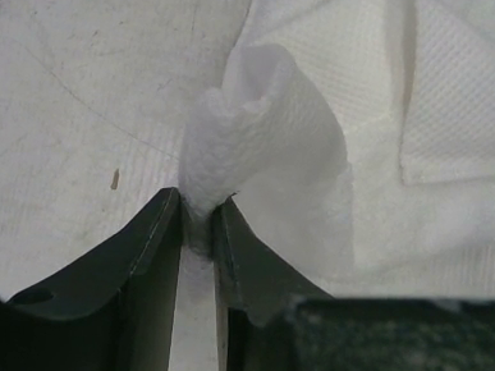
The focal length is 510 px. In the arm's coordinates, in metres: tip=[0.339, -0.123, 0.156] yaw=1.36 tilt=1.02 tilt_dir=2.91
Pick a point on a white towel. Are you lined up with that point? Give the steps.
White towel: at (458, 21)
Where the gripper would land if it went straight down: (195, 205)
Offset right in the picture ≈ 0.143 m
Offset up in the picture ≈ 0.105 m
Picture right, in the arm's axes = (cos(yaw), sin(yaw)) = (cos(1.36), sin(1.36)) = (0.209, 0.978)
Picture up, in the arm's axes = (-sin(yaw), cos(yaw)) = (-0.978, 0.209)
Move = offset right × picture right + offset up × picture up = 0.143 × (0.209, 0.978) + 0.105 × (-0.978, 0.209) = (-0.073, 0.162) m
Target = tip + move = (0.339, -0.123) + (-0.073, 0.162) = (0.266, 0.039) m
Distance to move = √((-0.073)² + 0.162²) = 0.178 m
Lined up (within 0.02 m)? 0.178 ≥ 0.02, so no
